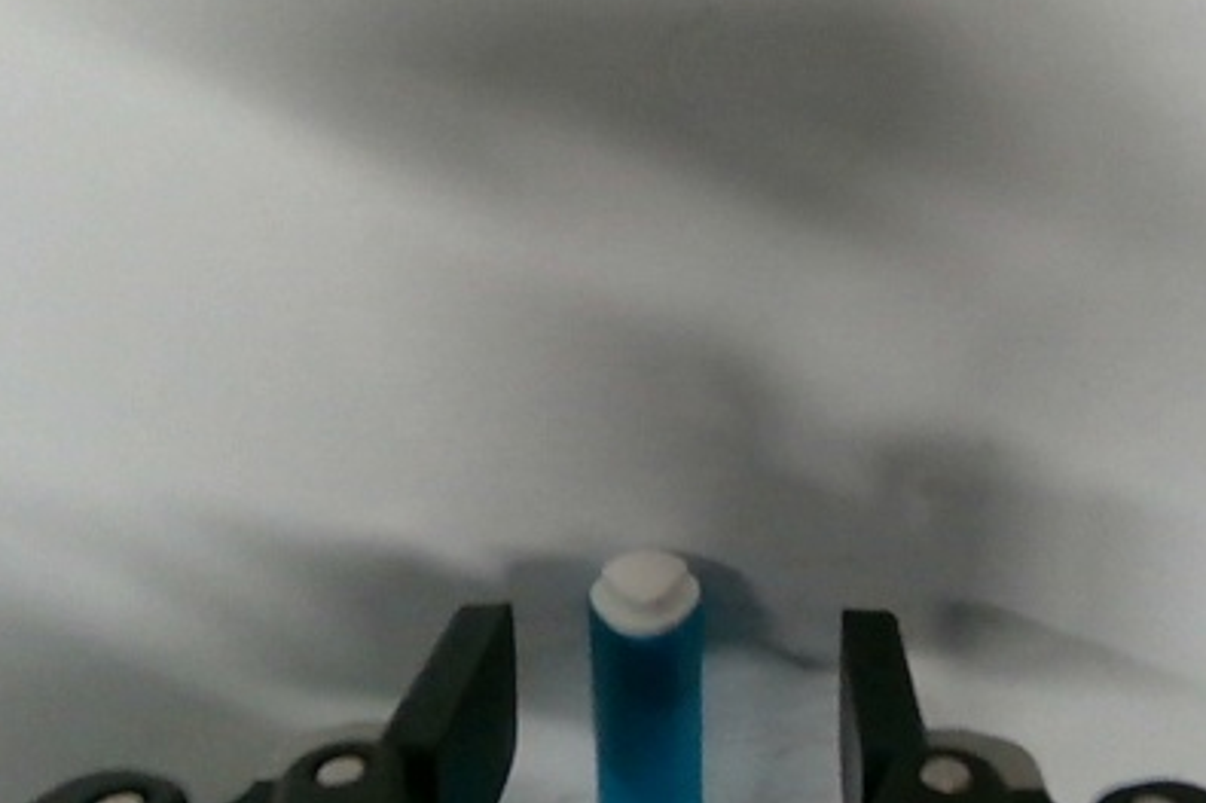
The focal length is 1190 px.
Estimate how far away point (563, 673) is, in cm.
17.7
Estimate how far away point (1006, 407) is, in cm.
16.3
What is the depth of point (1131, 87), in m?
0.15
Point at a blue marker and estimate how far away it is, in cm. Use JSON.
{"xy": [642, 764], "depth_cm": 16.7}
